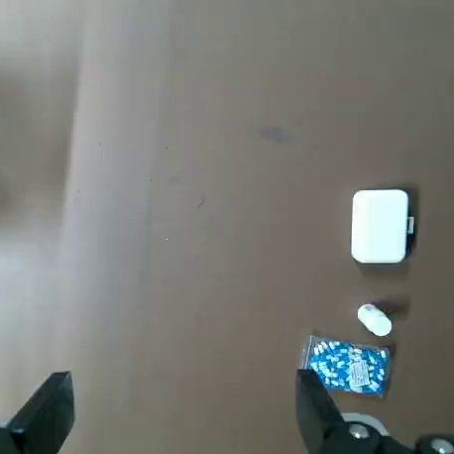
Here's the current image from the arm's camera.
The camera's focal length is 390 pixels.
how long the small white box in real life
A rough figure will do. About 11 cm.
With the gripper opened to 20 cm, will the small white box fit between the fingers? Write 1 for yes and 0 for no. 1
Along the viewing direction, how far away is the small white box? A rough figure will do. About 56 cm.
